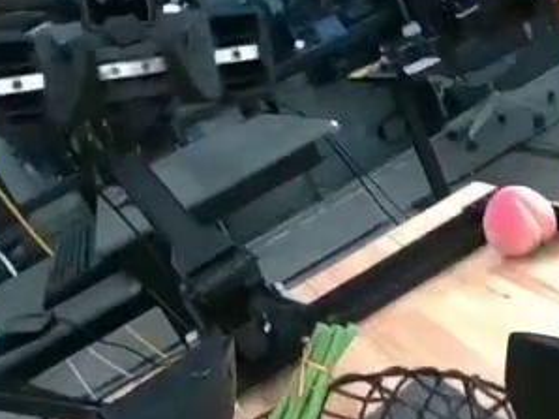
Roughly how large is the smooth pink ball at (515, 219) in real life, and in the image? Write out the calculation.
True size: about 7.6 cm
Endpoints: (488, 239), (544, 199)
Size in pixels = sqrt((544 - 488)^2 + (239 - 199)^2) = 69 px
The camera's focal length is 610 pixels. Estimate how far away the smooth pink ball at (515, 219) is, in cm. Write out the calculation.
Depth = focal length * true size / size in pixels = 610 * 7.6 / 69 = 67.2 cm
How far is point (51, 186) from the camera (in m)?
3.45
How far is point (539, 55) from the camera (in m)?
3.89
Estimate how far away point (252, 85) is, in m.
0.43
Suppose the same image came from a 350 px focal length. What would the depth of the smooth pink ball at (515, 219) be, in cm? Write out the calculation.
Depth = focal length * true size / size in pixels = 350 * 7.6 / 69 = 38.6 cm
